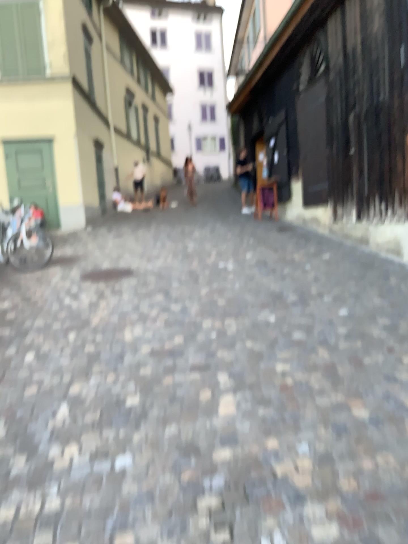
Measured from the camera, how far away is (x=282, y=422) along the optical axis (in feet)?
8.19

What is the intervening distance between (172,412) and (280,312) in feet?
6.75

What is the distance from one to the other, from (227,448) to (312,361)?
120 centimetres

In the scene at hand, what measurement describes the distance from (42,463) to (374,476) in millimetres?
1566

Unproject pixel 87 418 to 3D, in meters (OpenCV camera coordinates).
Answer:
(-0.67, 0.88, 2.67)

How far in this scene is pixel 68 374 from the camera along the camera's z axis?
3305mm

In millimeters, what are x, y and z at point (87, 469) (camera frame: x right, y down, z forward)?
(-554, 972, 2203)

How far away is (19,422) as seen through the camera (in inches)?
105

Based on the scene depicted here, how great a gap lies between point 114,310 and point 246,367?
203 centimetres

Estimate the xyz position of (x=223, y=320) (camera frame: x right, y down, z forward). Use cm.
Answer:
(19, 52, 433)

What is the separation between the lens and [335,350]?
3439 millimetres

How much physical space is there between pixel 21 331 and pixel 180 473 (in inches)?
107

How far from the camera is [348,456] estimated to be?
7.09 ft

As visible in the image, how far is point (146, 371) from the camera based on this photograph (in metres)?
3.29

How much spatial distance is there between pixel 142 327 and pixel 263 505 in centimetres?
256

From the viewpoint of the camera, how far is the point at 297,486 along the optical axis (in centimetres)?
198

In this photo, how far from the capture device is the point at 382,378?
2945mm

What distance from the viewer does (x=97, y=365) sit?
3432mm
